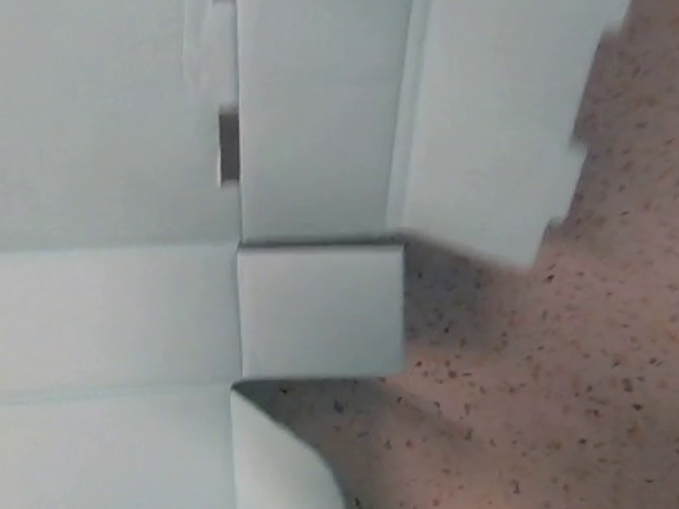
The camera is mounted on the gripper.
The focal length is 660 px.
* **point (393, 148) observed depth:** 6.5 in
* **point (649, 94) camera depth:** 10.3 in
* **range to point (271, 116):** 6.2 in
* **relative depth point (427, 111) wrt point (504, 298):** -3.0 in
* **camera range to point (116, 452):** 8.2 in
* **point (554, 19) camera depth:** 5.5 in
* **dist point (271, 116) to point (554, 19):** 2.6 in
